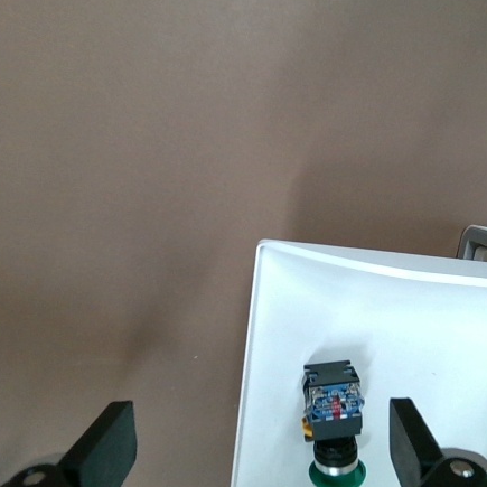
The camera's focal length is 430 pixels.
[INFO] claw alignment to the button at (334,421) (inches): right: 1.5, down: 2.4
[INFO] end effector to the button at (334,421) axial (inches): 4.0
